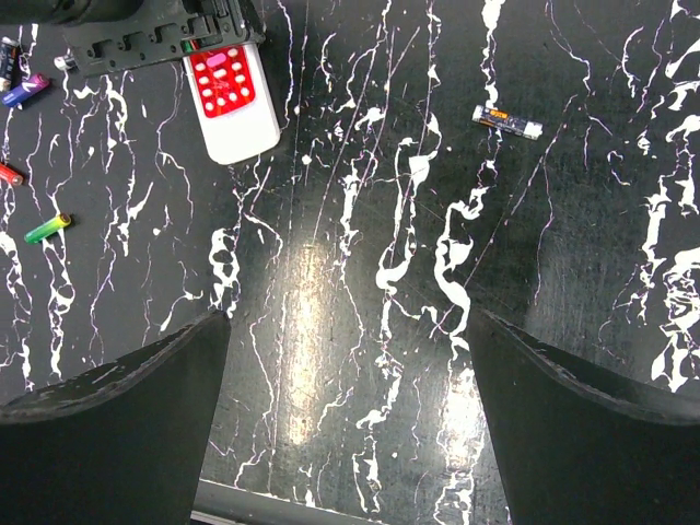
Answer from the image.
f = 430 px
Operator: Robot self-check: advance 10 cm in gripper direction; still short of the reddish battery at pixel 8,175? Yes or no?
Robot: Yes.
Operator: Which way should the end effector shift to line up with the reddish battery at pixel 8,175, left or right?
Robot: Left.
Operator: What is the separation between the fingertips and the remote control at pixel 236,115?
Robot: 21.0 cm.
